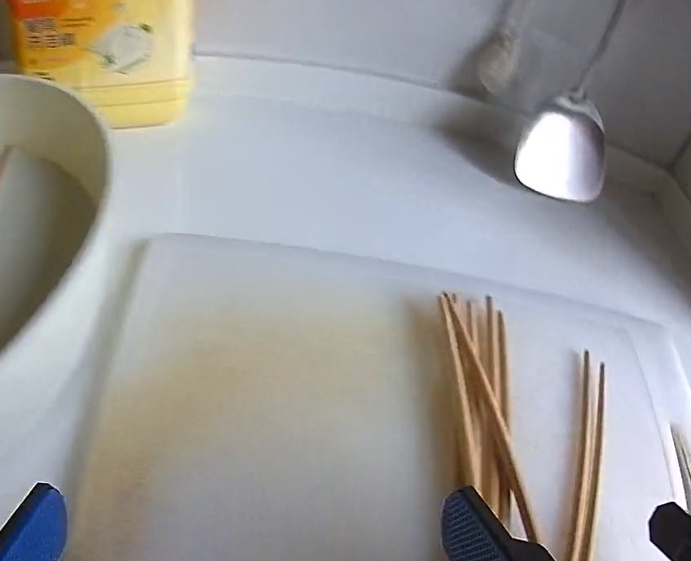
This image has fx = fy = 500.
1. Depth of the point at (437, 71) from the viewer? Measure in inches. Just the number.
17.3
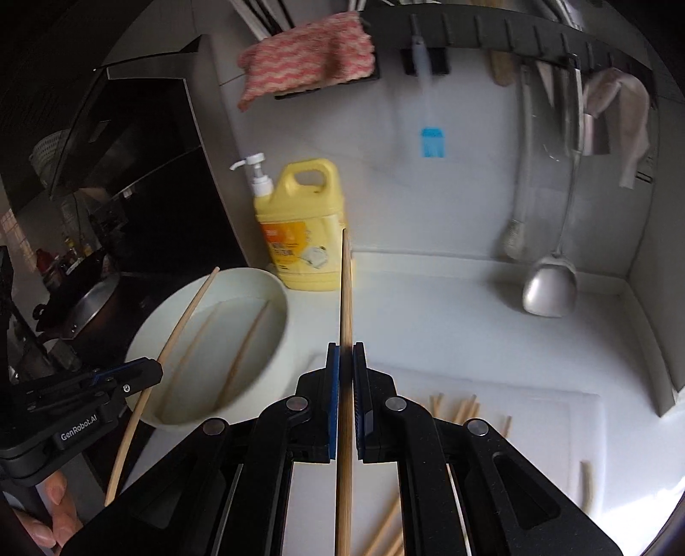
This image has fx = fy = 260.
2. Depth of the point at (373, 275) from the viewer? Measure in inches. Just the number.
18.6
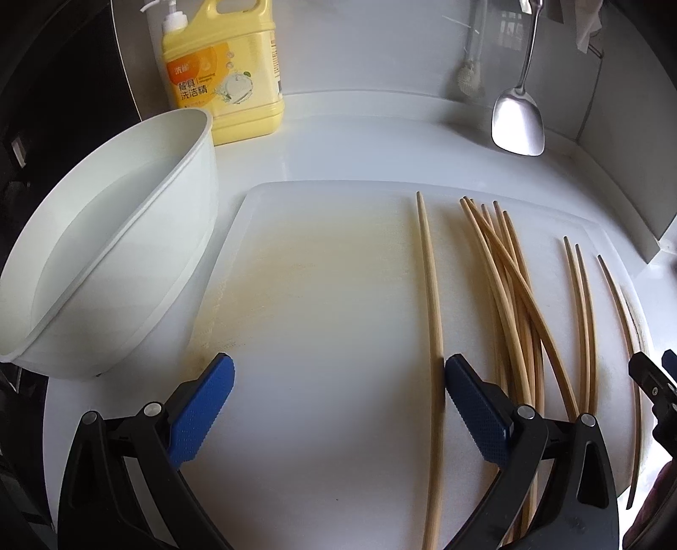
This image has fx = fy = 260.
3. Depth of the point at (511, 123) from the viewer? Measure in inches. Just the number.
9.4
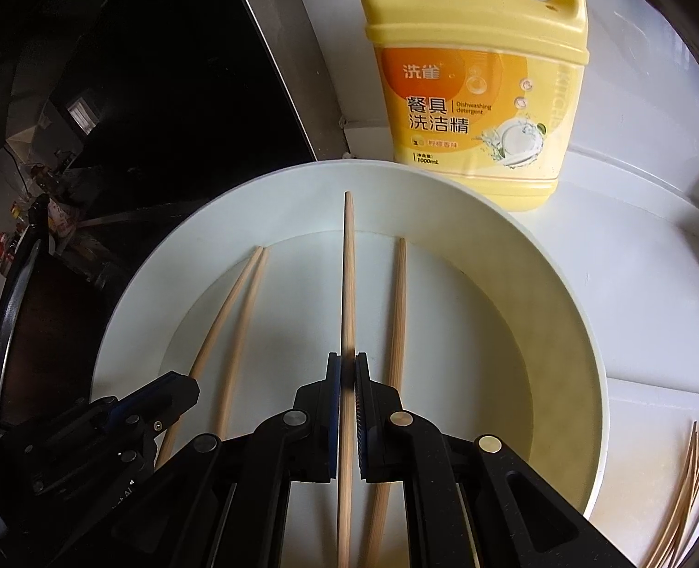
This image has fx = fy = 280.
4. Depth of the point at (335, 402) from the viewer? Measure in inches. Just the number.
3.3
